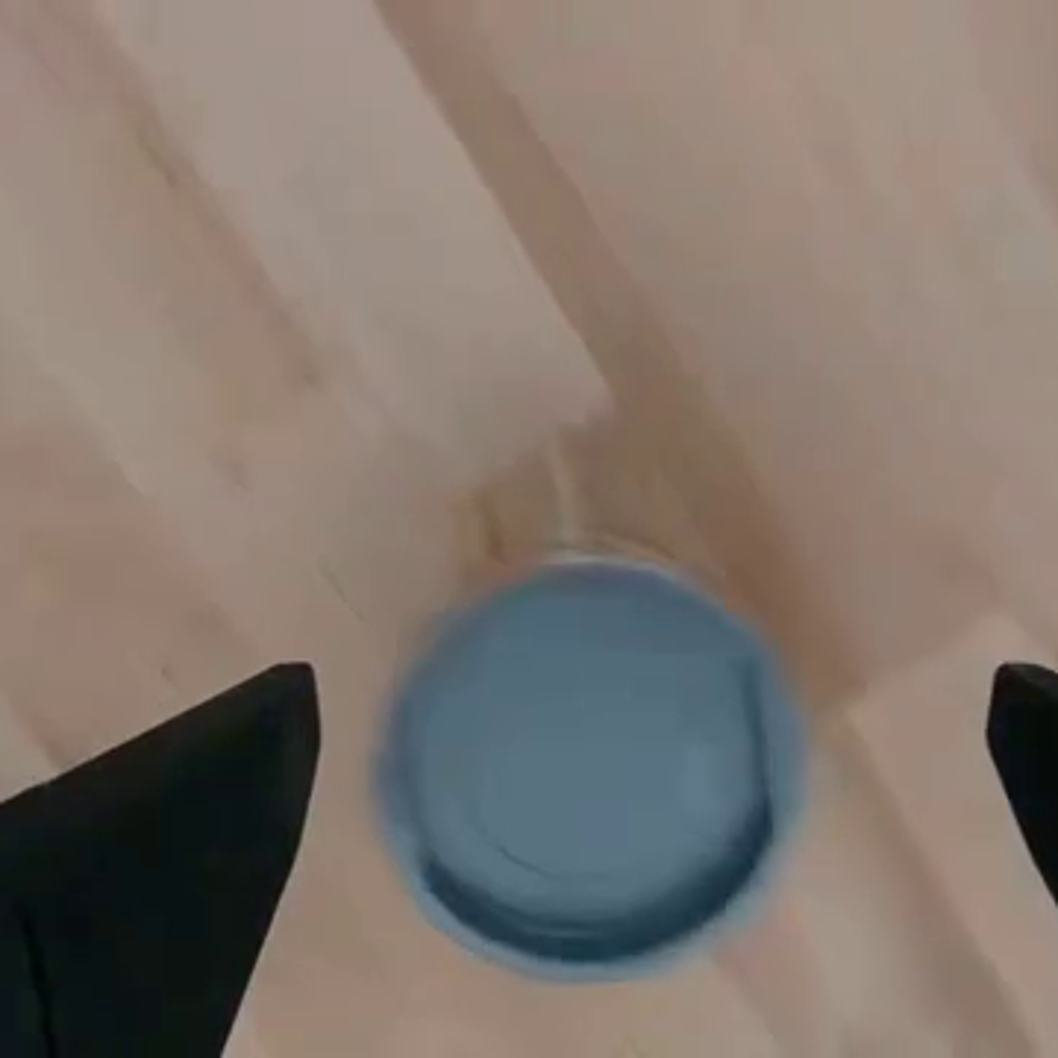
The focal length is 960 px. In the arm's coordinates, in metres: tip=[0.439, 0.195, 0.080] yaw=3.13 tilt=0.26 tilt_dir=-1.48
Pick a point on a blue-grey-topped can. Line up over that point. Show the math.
Blue-grey-topped can: at (595, 745)
Where the gripper would land: (658, 640)
Offset right in the image ≈ -0.010 m
Offset up in the image ≈ -0.017 m
Image right, in the arm's axes = (cos(yaw), sin(yaw)) = (cos(3.13), sin(3.13)) = (-1.000, 0.012)
Image up, in the arm's axes = (-sin(yaw), cos(yaw)) = (-0.012, -1.000)
Move = offset right * image right + offset up * image up = -0.010 * (-1.000, 0.012) + (-0.017) * (-0.012, -1.000) = (0.010, 0.017) m
Target = tip + move = (0.439, 0.195) + (0.010, 0.017) = (0.449, 0.212) m
Length of the move = sqrt(0.010^2 + 0.017^2) = 0.01972 m
Lined up to begin with (within 0.02 m)? 0.01972 < 0.02, so yes
